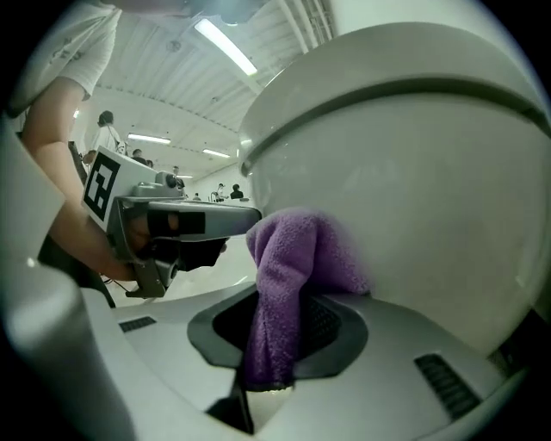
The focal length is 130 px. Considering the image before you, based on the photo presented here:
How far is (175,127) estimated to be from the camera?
8.163ft

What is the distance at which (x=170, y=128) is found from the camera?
8.167ft

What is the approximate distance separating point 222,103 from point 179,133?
1.681 metres

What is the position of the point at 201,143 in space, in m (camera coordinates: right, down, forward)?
(-2.546, -2.585, 3.654)

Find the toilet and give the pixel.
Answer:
[413, 190]

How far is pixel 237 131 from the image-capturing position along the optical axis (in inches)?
139.17

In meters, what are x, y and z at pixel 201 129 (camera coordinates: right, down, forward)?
(-2.186, -2.588, 2.967)

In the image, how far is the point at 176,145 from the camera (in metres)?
3.283

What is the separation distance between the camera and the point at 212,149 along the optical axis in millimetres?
4196

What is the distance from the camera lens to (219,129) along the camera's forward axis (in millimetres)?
3191

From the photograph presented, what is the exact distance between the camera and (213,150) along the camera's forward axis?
4.242 metres

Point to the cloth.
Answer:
(293, 268)

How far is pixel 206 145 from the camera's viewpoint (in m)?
3.842
